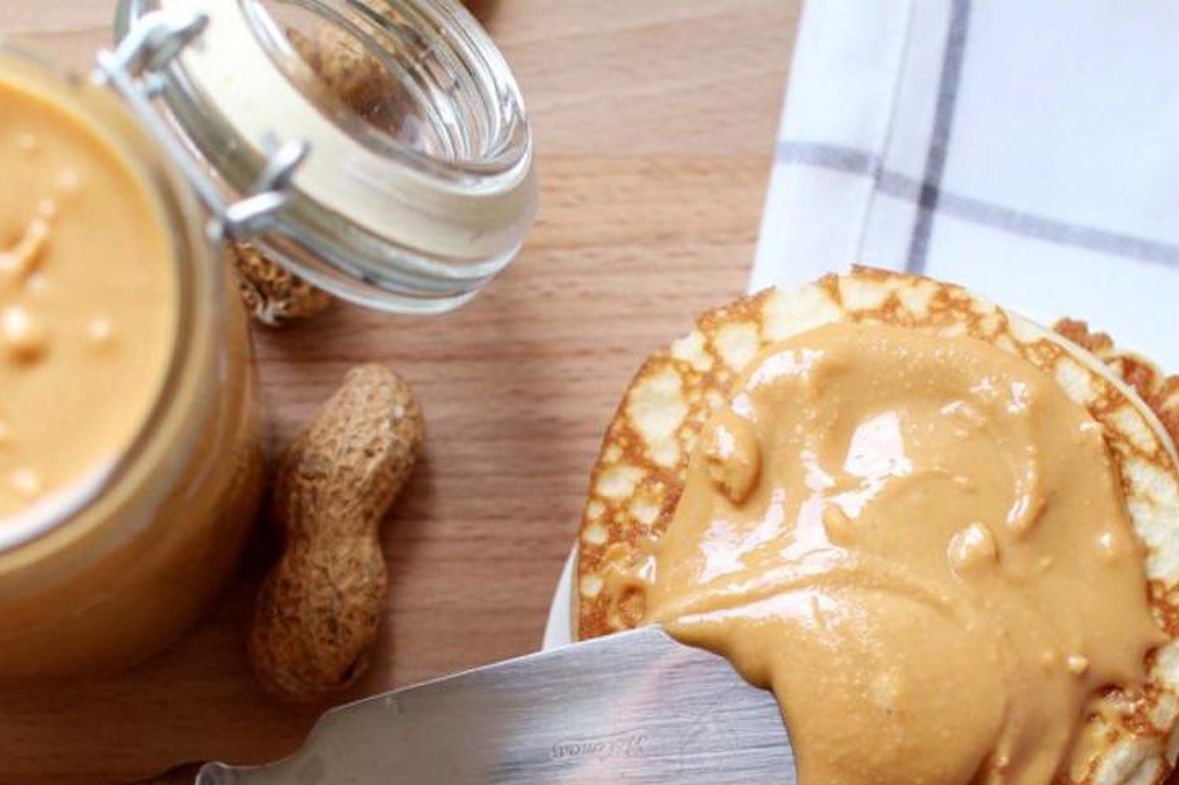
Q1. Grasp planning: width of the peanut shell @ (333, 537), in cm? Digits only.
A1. 1.4

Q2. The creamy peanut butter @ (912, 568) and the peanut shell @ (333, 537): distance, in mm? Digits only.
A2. 76

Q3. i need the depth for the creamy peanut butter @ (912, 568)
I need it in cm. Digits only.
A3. 33.0

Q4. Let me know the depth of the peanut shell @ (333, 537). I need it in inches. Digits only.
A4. 14.1

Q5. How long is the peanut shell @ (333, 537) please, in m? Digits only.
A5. 0.045

